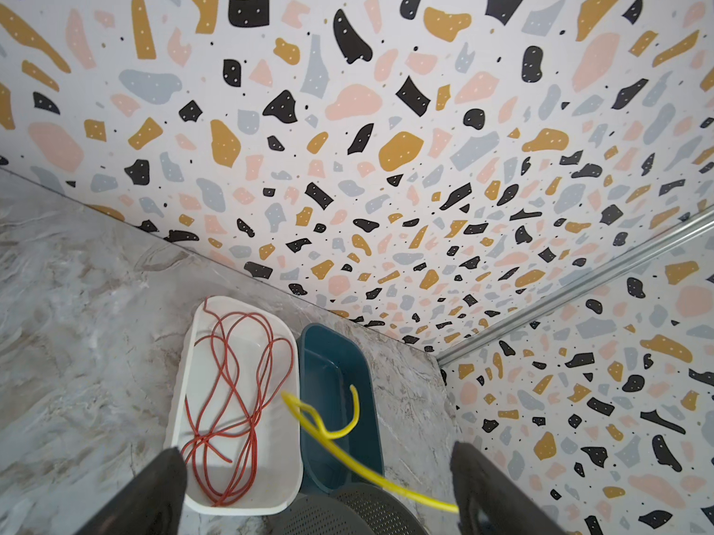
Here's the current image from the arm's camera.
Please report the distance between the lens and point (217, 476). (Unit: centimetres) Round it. 35 centimetres.
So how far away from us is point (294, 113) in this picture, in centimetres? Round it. 42 centimetres.
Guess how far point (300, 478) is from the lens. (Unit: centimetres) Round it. 36 centimetres.
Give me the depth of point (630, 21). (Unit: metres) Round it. 0.45 metres.
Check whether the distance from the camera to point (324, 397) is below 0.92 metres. Yep.
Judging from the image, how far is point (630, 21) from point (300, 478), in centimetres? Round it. 66 centimetres.
